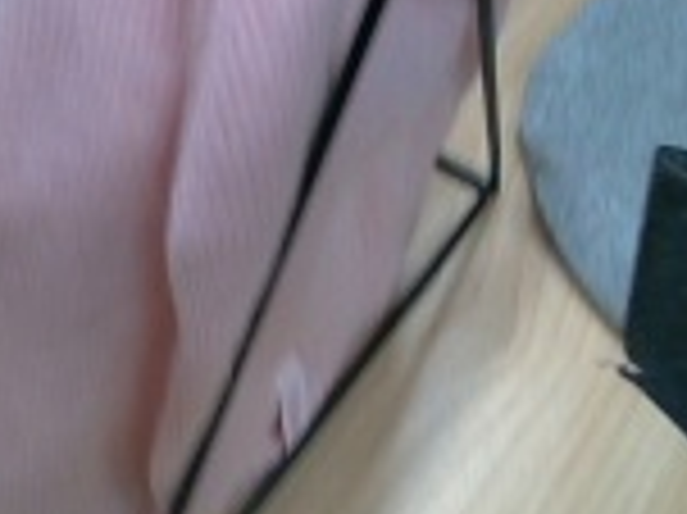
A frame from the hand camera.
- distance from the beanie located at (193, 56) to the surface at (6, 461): 87 mm
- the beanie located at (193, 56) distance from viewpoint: 130 mm
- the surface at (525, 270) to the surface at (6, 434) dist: 185 mm
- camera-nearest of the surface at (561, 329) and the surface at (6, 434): The surface at (6, 434)
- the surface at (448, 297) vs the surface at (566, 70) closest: The surface at (448, 297)
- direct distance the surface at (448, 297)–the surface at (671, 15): 152 mm
